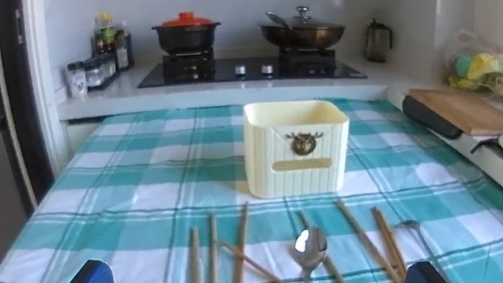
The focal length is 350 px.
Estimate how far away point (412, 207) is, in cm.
52.3
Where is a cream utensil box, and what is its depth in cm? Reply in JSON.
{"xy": [296, 144], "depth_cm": 52.1}
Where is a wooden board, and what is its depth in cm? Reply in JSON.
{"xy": [461, 108], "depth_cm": 75.6}
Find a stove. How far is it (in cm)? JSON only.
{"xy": [293, 63], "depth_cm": 118.0}
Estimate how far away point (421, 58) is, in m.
1.15
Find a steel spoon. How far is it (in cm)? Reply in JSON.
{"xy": [311, 240], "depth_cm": 43.4}
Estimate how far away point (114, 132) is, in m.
0.84
